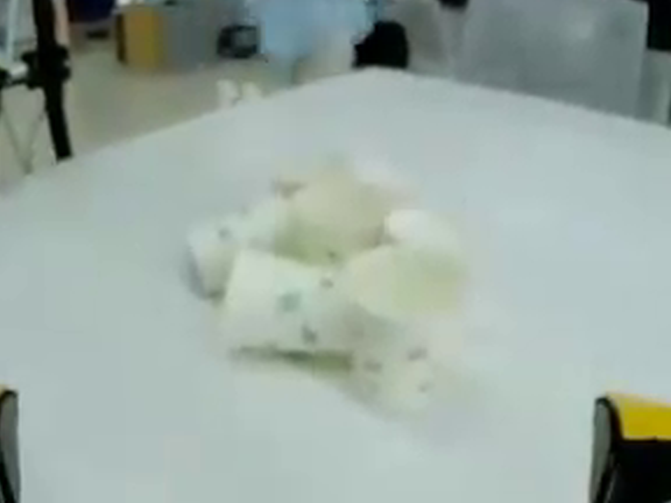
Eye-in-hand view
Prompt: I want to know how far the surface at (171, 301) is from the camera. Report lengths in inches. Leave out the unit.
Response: 15.0

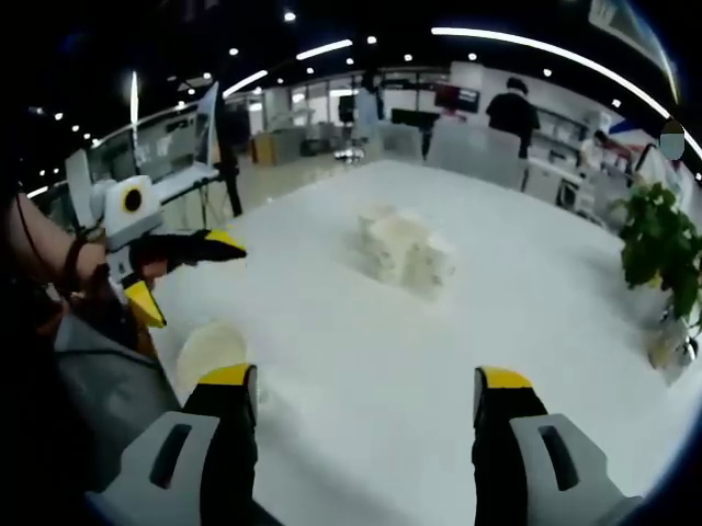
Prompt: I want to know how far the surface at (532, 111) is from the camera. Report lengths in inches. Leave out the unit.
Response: 53.6

